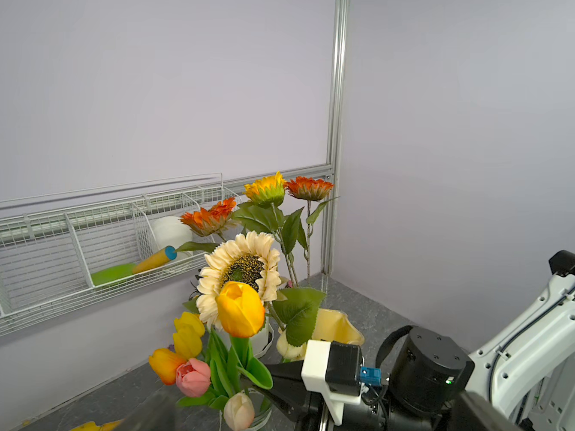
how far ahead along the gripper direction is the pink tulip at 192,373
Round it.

17 cm

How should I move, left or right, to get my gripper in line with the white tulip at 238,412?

Left

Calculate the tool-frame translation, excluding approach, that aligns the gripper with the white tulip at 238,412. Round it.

Left: 8 cm and down: 21 cm

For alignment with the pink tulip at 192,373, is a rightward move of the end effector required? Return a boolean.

False

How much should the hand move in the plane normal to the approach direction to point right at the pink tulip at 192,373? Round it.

Left: 13 cm and down: 19 cm

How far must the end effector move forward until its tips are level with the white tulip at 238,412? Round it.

14 cm

